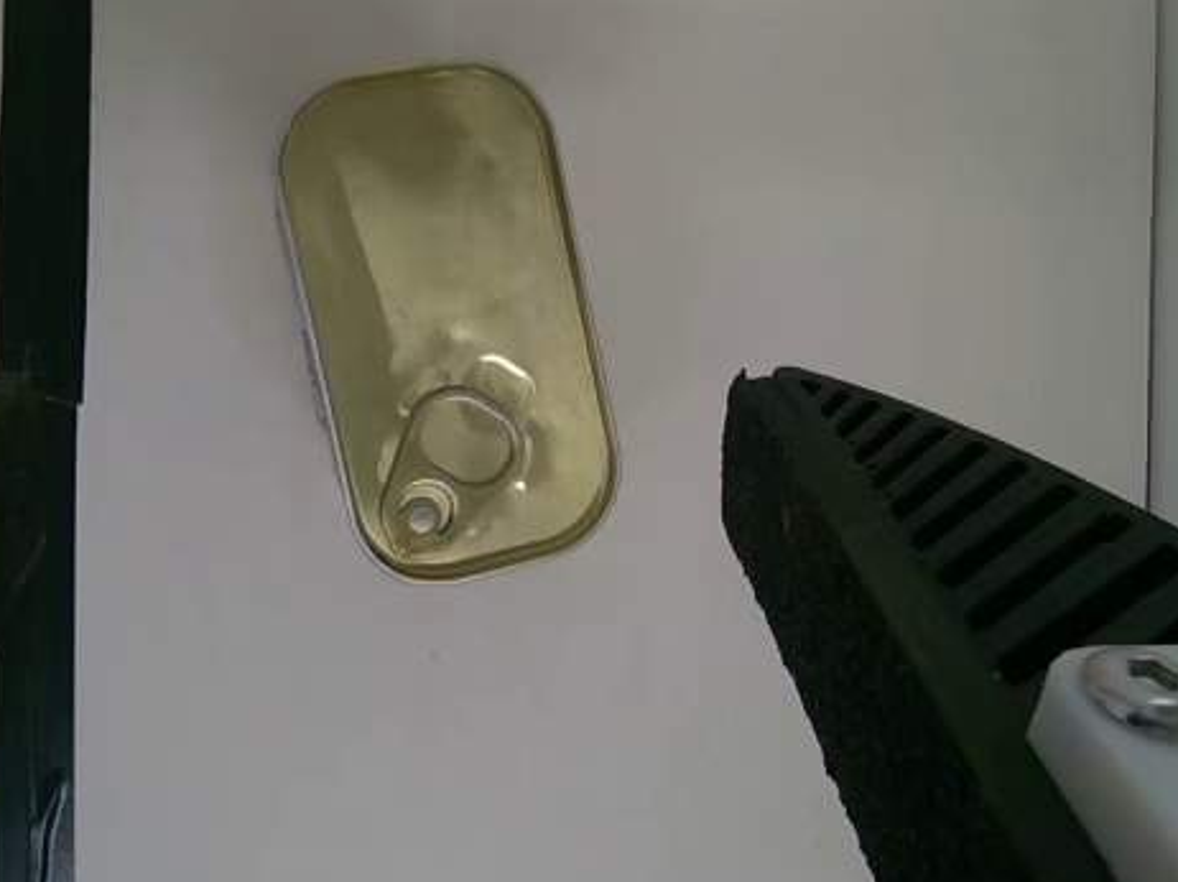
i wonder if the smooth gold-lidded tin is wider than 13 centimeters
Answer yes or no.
No

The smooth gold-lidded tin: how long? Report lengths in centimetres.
Around 9.9 centimeters, longest side.

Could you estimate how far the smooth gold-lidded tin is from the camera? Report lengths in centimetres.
Its depth is about 19.6 centimeters.

